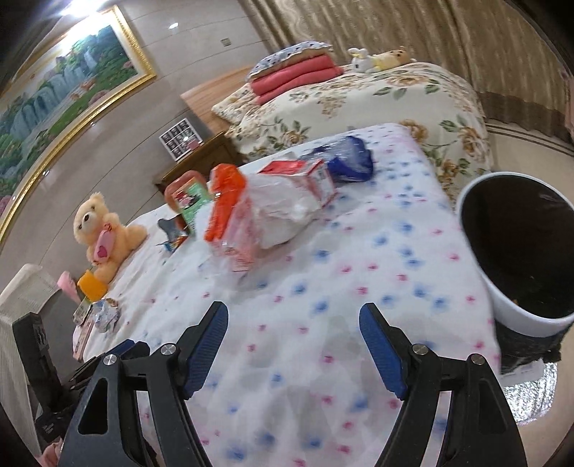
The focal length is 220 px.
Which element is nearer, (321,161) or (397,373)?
(397,373)

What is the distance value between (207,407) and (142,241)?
19.09 inches

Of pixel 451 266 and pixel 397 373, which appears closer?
pixel 397 373

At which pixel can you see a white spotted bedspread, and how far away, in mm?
(359, 287), 156 mm

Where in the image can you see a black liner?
(517, 252)

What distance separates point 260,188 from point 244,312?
0.114m

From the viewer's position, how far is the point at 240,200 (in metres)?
0.199

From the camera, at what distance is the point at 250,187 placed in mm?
202

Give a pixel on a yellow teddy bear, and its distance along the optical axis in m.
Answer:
(104, 230), 0.389 m

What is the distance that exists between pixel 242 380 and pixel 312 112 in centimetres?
106.4

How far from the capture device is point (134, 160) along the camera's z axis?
1221 millimetres

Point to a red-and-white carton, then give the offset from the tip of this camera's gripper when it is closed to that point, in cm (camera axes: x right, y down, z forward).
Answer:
[305,172], offset (1.2, -10.9, 8.1)

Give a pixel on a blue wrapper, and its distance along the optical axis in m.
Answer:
[352, 158], 0.220 m

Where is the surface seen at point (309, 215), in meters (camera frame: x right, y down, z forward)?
(0.017, -0.031, 0.215)

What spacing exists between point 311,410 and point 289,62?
1.533 metres

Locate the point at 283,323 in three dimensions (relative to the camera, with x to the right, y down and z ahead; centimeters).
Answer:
(-0.6, 5.8, 16.1)

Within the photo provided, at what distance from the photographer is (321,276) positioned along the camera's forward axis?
17.8 centimetres

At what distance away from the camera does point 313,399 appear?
11.2 cm

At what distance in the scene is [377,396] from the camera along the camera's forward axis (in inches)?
3.86

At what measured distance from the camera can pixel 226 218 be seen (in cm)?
19.3

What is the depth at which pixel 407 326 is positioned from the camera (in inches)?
4.71
